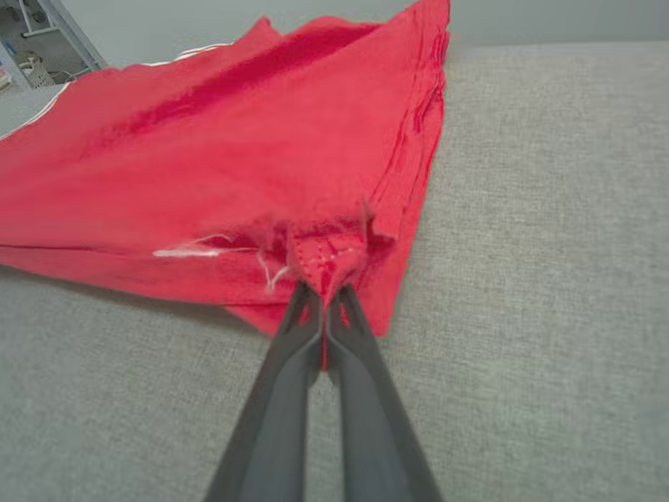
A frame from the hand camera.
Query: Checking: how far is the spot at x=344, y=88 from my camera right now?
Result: approx. 0.241 metres
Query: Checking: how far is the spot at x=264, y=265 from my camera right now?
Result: approx. 0.154 metres
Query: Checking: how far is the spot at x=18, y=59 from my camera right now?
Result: approx. 1.016 metres
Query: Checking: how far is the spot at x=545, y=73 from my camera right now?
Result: approx. 0.226 metres
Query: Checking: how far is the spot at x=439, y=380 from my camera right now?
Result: approx. 0.135 metres
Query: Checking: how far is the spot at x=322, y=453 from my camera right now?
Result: approx. 0.129 metres
